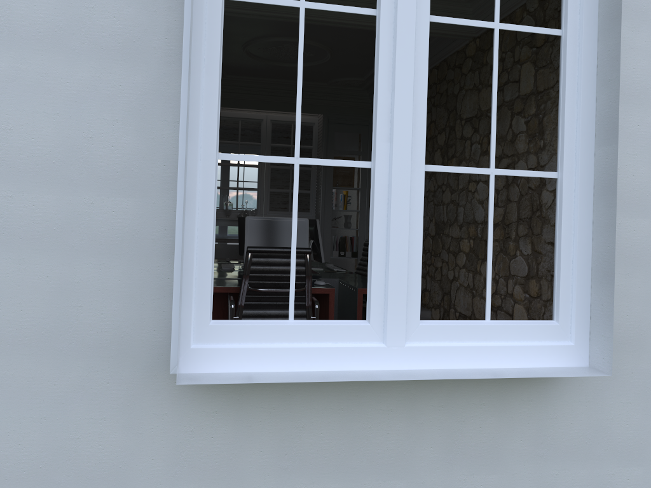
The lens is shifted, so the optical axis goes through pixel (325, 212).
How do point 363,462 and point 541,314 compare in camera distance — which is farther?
point 541,314

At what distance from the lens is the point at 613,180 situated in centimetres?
203

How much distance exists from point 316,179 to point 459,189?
333cm

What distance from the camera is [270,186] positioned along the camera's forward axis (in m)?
7.89

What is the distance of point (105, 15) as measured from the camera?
193 centimetres

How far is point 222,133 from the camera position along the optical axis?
777cm

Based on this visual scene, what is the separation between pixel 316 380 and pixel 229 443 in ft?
1.51

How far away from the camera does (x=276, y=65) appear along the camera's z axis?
6.45 metres

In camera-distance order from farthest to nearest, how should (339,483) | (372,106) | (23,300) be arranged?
1. (372,106)
2. (339,483)
3. (23,300)

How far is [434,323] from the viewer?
6.66ft

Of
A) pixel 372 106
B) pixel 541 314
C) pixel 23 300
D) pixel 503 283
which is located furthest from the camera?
pixel 372 106

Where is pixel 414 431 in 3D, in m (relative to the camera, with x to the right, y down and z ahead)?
(0.34, 0.83, 2.13)

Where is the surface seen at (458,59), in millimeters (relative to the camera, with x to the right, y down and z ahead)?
(1193, -1372, 5041)

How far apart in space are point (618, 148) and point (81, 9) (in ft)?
6.94

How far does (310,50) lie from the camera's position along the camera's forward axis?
5947 mm

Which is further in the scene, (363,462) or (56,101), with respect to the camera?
(363,462)

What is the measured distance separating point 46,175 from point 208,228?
1.89 feet

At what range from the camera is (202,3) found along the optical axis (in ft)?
6.11

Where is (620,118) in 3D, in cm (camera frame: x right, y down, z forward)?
(121, -39, 231)

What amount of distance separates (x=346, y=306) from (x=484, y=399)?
2.18 m

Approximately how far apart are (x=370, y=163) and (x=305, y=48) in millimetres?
4193

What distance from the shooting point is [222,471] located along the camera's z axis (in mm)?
1991

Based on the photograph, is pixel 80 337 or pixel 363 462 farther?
pixel 363 462
